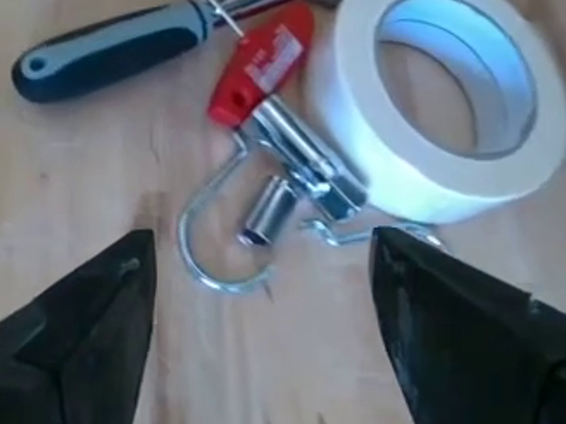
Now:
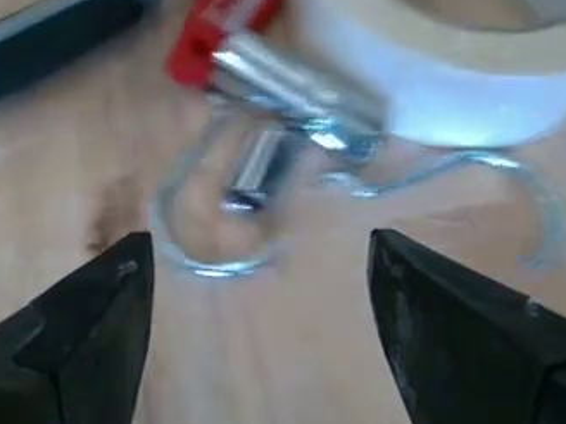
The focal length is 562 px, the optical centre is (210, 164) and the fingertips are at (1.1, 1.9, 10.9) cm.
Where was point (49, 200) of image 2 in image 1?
[96, 201]
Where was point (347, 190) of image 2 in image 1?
[325, 237]
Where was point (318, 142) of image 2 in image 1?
[312, 199]
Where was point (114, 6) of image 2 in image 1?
[175, 41]
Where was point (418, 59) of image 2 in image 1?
[400, 163]
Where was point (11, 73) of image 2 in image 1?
[78, 82]
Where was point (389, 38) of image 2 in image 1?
[385, 144]
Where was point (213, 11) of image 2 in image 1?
[253, 68]
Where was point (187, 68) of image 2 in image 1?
[224, 112]
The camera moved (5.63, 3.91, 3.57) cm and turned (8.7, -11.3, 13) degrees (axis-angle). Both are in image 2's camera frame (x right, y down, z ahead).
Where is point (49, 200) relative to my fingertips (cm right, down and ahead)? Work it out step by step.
In image 1: (96, 201)
Lens distortion: small
Without the rotation = (96, 201) rotated by (-8.7, 11.3, -13) degrees = (227, 299)
Disparity in x = 227 − 49 = 178 px
Pixels from centre = 227 − 210 = 17 px
Depth = (focal length × move right − pixels from centre × move ahead) ÷ disparity = (562 × 5.63 − 17 × 3.57) ÷ 178 = (3164.06 − 60.69) ÷ 178 = 3103.37 ÷ 178 = 17.4 cm
Right of the camera = (x − centre x) × depth ÷ focal length = (49 − 210) × 17.4 ÷ 562 = -5.0 cm
Down from the camera = (y − centre y) × depth ÷ focal length = (200 − 164) × 17.4 ÷ 562 = 1.1 cm
Offset = (right, down, depth) − fingertips = (-5.0, 1.1, 17.4) − (1.1, 1.9, 10.9) = (-6.1, -0.8, 6.5) cm
Between the fingers? no
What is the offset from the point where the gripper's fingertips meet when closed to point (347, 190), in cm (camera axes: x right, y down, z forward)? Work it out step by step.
In image 1: (325, 237)
Lens distortion: small
Without the rotation = (325, 237) rotated by (-8.7, 11.3, -13) degrees = (477, 289)
Disparity in x = 477 − 347 = 130 px
Pixels from centre = 477 − 210 = 267 px
Depth = (focal length × move right − pixels from centre × move ahead) ÷ disparity = (562 × 5.63 − 267 × 3.57) ÷ 130 = (3164.06 − 953.19) ÷ 130 = 2210.87 ÷ 130 = 17.0 cm
Right of the camera = (x − centre x) × depth ÷ focal length = (347 − 210) × 17.0 ÷ 562 = 4.1 cm
Down from the camera = (y − centre y) × depth ÷ focal length = (190 − 164) × 17.0 ÷ 562 = 0.8 cm
Offset = (right, down, depth) − fingertips = (4.1, 0.8, 17.0) − (1.1, 1.9, 10.9) = (3.0, -1.1, 6.1) cm
Between the fingers? no
